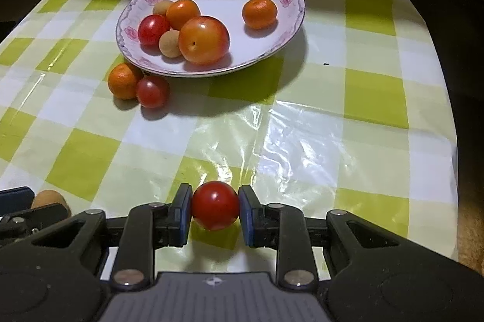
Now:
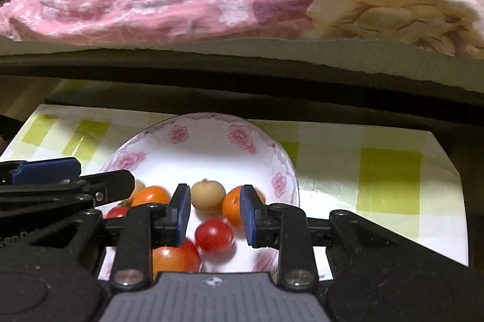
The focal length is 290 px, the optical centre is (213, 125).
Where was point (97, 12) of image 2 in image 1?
out of view
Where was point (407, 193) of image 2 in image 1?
[384, 22]
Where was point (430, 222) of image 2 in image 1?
[405, 42]
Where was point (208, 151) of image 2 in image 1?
out of view
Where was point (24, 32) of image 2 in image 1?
out of view
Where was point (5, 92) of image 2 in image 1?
out of view
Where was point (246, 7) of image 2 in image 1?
out of view
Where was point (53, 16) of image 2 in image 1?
out of view
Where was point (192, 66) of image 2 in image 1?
out of view
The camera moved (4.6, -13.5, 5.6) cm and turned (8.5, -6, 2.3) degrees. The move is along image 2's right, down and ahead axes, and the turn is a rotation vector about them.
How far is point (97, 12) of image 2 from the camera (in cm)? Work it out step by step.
In image 1: out of view, so can't triangulate
Estimated depth ≈ 25.3 cm
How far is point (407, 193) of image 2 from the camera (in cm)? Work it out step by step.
In image 1: (384, 22)
Lens distortion: too large to triangulate
Estimated depth ≈ 19.4 cm
